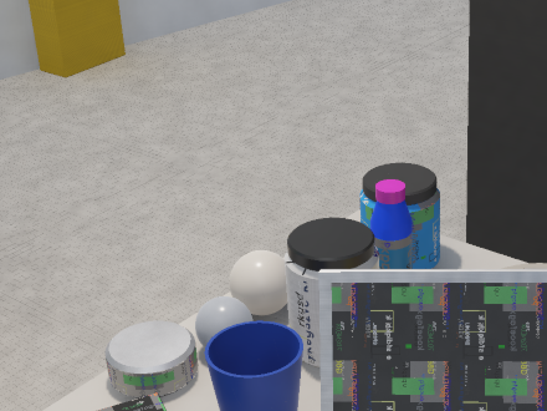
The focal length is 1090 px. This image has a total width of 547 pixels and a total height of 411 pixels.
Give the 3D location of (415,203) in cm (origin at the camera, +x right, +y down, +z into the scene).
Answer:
(14.9, -0.2, 113.3)

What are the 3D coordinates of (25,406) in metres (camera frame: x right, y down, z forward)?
(-0.519, 0.420, 2.304)

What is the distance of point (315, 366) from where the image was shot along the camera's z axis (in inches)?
41.00

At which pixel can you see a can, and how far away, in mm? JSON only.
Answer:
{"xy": [152, 359], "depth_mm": 1010}

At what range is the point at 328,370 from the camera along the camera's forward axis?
78.6 centimetres

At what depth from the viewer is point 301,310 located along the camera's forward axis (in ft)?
3.324

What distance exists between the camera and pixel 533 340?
2.512 feet

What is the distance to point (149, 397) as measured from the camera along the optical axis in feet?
3.216

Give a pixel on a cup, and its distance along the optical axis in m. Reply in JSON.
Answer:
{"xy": [257, 399], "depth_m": 0.883}

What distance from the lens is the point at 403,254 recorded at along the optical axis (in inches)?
43.52

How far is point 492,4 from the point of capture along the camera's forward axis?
139.5 cm

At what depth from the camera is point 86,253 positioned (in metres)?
2.878

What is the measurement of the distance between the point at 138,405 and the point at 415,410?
0.294 metres

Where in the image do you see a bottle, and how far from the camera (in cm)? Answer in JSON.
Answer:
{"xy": [392, 226], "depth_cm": 108.9}
